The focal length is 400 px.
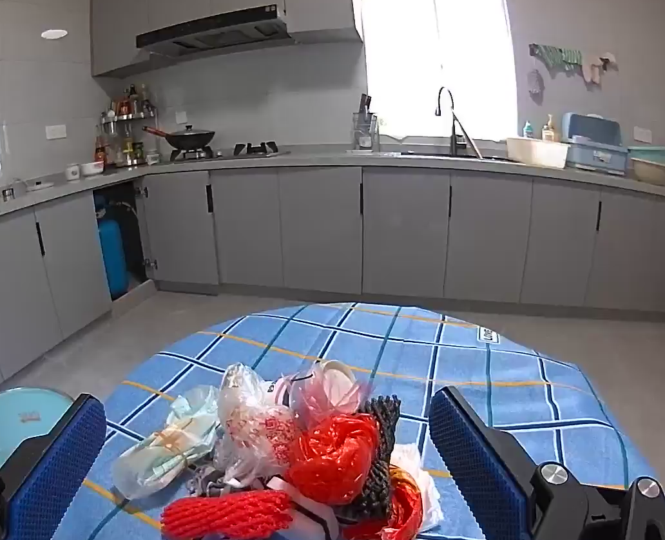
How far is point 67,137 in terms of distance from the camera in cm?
208.5

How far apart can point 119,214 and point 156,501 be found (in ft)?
7.428

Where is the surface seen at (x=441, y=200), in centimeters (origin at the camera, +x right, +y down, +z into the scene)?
(55.1, -34.2, 191.9)

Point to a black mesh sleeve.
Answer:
(382, 451)

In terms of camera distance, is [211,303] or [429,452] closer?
[429,452]

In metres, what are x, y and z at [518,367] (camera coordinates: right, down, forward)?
(0.265, 0.131, 0.504)

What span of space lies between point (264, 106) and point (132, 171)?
97.3cm

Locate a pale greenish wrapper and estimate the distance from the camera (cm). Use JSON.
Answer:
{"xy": [165, 448], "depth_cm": 31.6}

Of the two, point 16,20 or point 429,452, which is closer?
point 429,452

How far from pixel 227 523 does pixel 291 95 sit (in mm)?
2560

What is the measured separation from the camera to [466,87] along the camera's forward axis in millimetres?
2245

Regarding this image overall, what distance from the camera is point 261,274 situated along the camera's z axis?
223.0 centimetres

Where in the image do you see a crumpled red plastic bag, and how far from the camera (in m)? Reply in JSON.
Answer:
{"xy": [337, 454], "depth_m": 0.236}

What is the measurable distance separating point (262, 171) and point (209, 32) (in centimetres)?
92.9

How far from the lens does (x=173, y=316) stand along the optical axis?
2066 millimetres

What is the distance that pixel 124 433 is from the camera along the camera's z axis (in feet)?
1.211

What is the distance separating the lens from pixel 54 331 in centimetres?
150.0

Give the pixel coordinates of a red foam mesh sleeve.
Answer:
[225,517]

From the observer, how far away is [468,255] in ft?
6.515

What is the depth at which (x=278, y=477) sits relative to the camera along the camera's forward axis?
0.280 m

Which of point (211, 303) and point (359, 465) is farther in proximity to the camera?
point (211, 303)
